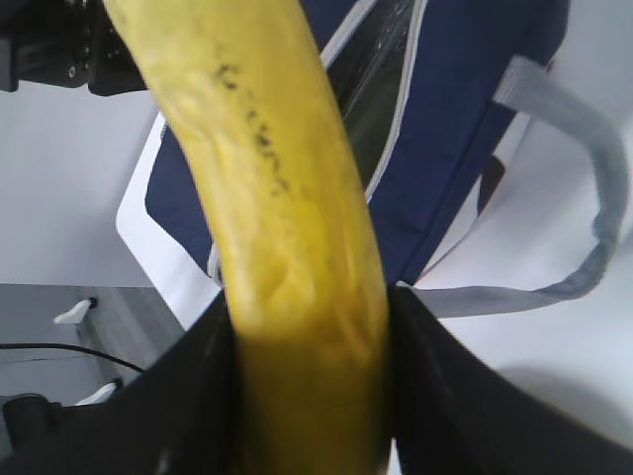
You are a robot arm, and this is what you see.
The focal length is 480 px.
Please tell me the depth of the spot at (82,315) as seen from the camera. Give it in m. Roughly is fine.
2.10 m

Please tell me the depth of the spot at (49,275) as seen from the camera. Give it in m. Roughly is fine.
0.78 m

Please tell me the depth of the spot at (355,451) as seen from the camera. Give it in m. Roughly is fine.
0.09 m

